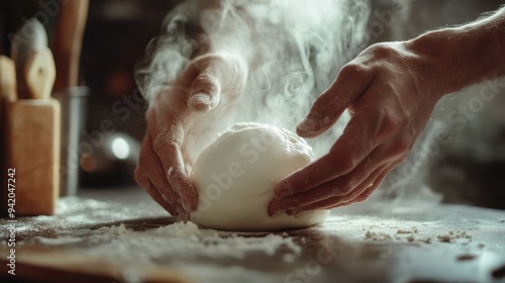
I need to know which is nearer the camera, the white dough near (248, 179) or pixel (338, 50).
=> The white dough near (248, 179).
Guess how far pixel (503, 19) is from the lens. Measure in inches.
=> 38.7 inches.
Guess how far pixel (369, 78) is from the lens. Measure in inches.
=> 34.6 inches.
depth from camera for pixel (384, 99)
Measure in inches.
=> 33.9 inches.
